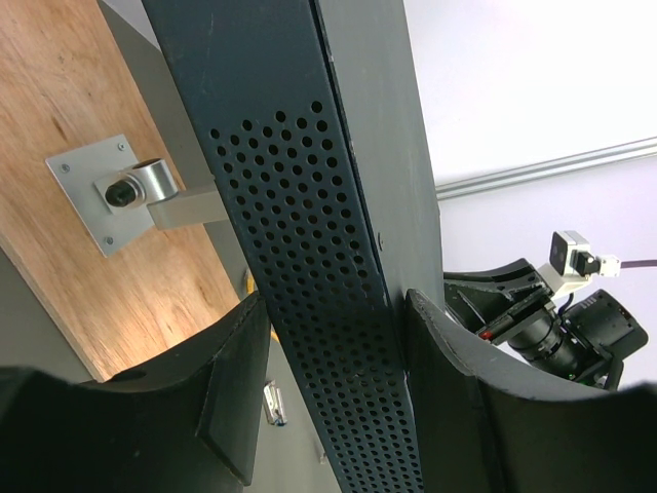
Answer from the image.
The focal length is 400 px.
Question: Of the point at (493, 129) and the point at (492, 446), which has the smaller depth?
Answer: Should be the point at (492, 446).

Question: What's the depth to the point at (85, 395)?
Answer: Approximately 4.4 cm.

Question: I need to know if the point at (425, 262) is closer than 60 cm to the camera.
Answer: yep

Question: Depth reading at the point at (461, 355)?
Answer: That's 8.5 cm.

Question: Which one is more distant from the lens: the point at (504, 220) or the point at (511, 340)?
Answer: I think the point at (504, 220).

